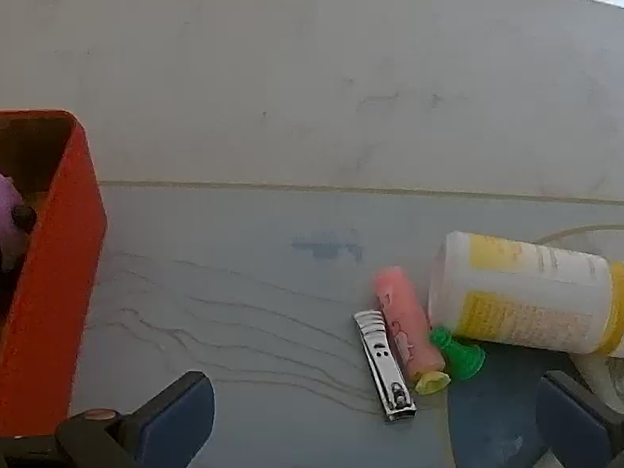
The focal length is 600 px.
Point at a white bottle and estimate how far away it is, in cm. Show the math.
Pixel: (549, 297)
Endpoints: (543, 349), (560, 248)
Apparent span = √((560 - 543)² + (349 - 248)²) = 102 px
Physical span ≈ 4.4 cm
Distance = focal length × physical span / apparent span = 600 × 4.4 / 102 = 25.9 cm
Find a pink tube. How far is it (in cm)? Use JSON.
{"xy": [410, 323], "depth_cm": 25.3}
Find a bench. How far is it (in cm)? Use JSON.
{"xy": [381, 80], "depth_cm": 39.6}
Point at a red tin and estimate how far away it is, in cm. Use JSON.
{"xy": [50, 280], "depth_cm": 20.5}
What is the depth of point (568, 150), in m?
0.373
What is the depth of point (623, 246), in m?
0.323
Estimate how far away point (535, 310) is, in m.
0.238
